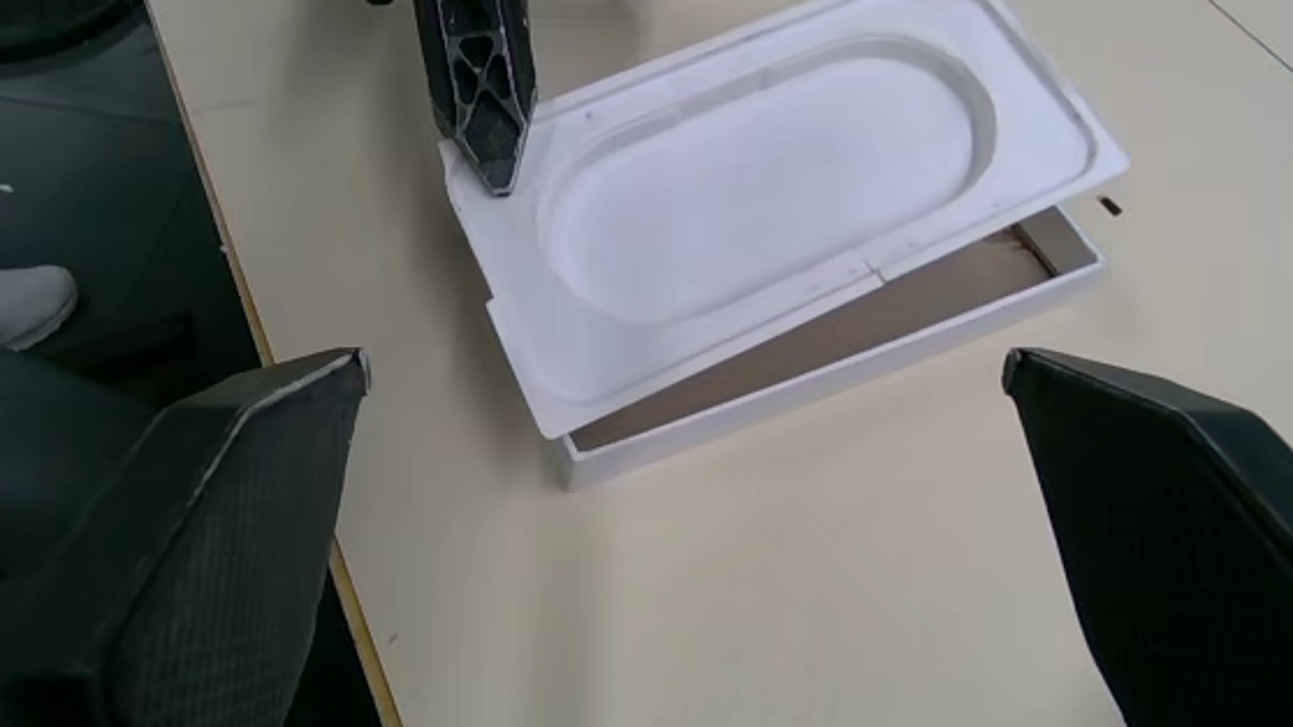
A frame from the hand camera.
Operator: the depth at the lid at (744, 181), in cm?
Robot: Depth: 25.9 cm.
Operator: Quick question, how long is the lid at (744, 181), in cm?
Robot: 17.1 cm.
